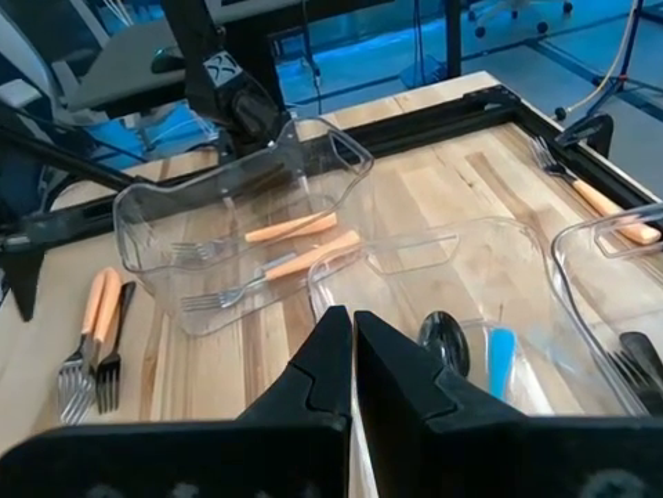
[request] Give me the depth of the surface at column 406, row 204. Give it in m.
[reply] 0.552 m
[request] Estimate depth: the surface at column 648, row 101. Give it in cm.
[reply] 220.5 cm
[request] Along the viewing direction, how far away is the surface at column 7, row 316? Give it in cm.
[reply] 53.7 cm
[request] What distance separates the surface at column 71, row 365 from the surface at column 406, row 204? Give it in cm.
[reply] 40.9 cm
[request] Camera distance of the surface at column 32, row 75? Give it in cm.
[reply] 191.9 cm
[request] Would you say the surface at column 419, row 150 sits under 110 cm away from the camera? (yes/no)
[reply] Yes
